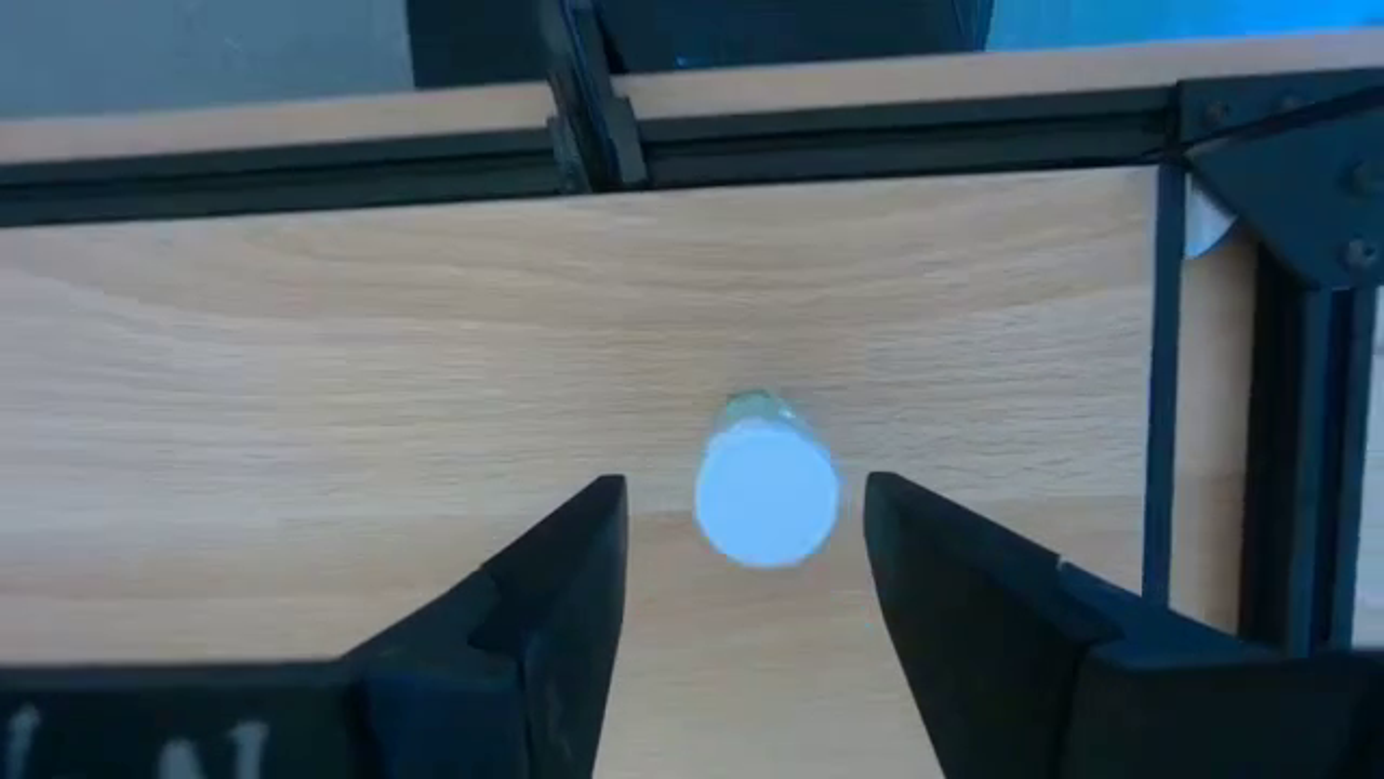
### Determine the physical width of the white cap located at (766, 496).
approximately 25 millimetres

### In this picture, how far from the camera is the white cap located at (766, 496)?
approximately 127 millimetres

### How far back from the lens is the shelf located at (325, 371)?
approximately 191 millimetres

